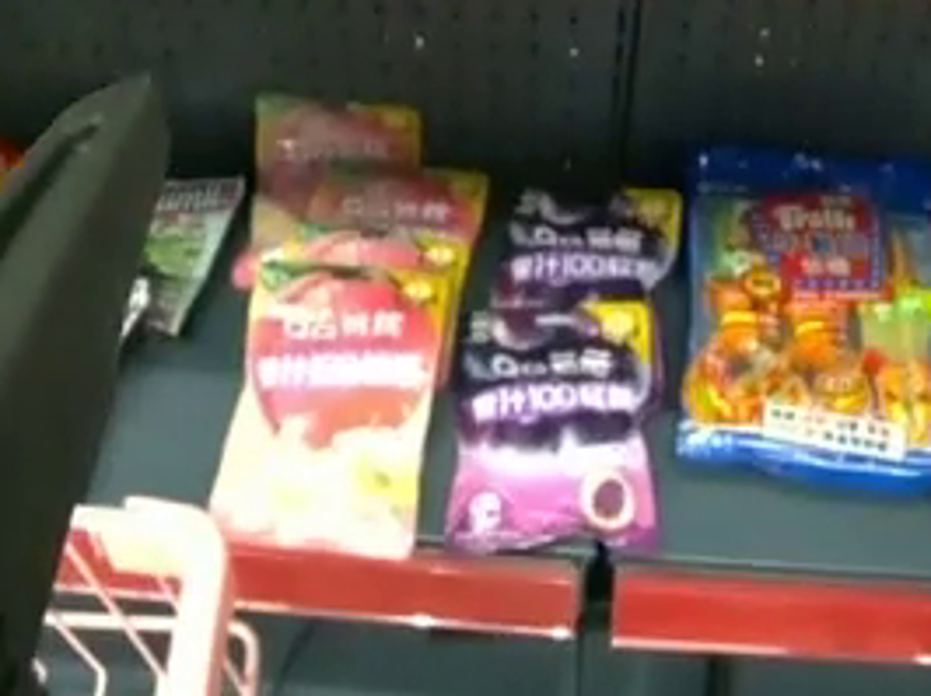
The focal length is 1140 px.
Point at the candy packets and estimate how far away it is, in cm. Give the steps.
Location: (565, 365)
Endpoints: (461, 360), (656, 377)
Span in the image = sqrt((656 - 461)**2 + (377 - 360)**2) = 196 px
True span ~ 11.3 cm
Depth = focal length * true span / span in the image = 1140 * 11.3 / 196 = 65.7 cm
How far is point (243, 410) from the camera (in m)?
0.63
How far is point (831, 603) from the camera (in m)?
0.58
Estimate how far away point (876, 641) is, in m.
0.59
